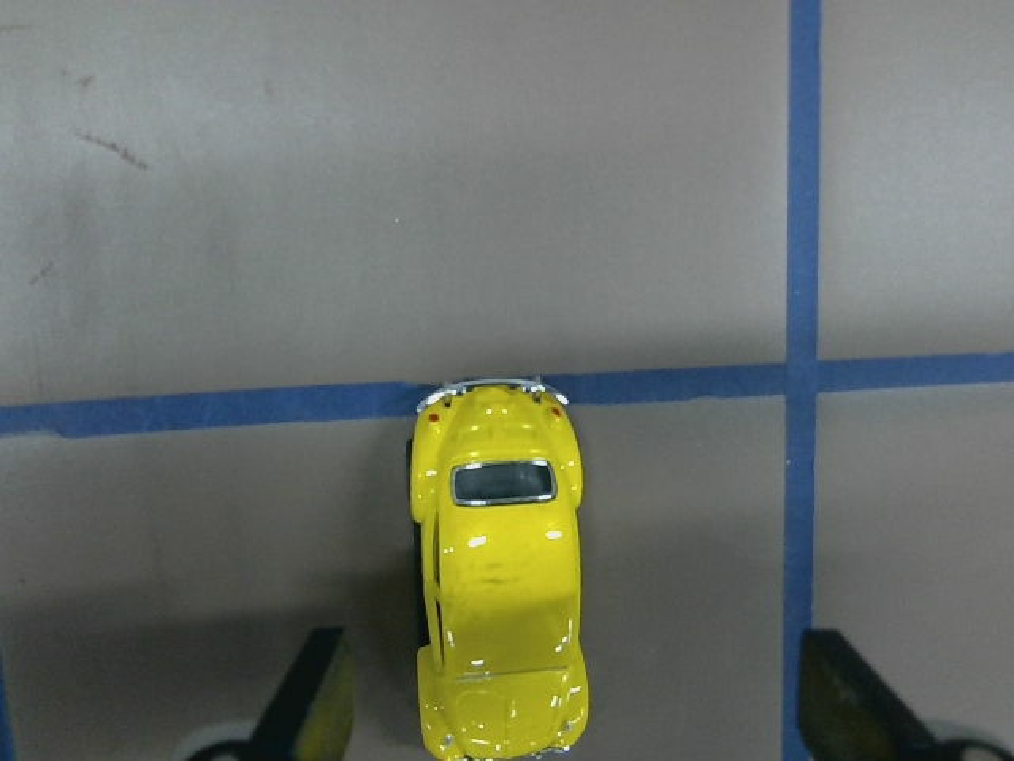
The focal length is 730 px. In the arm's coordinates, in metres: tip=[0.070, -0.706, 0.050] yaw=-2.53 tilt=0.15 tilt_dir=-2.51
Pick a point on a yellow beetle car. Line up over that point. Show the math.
Yellow beetle car: pixel (495, 455)
Where the gripper would land: (556, 623)
Gap right in the picture ≈ -0.013 m
Gap up in the picture ≈ 0.039 m
Picture right, in the arm's axes = (cos(yaw), sin(yaw)) = (cos(-2.53), sin(-2.53)) = (-0.819, -0.574)
Picture up, in the arm's axes = (-sin(yaw), cos(yaw)) = (0.574, -0.819)
Move = gap right · picture right + gap up · picture up = -0.013 · (-0.819, -0.574) + 0.039 · (0.574, -0.819) = (0.033, -0.024) m
New position = tip + move = (0.070, -0.706) + (0.033, -0.024) = (0.103, -0.730) m
Distance to move = √(0.033² + (-0.024)²) = 0.041 m
Lined up before the move (within 0.02 m)? 0.041 ≥ 0.02, so no
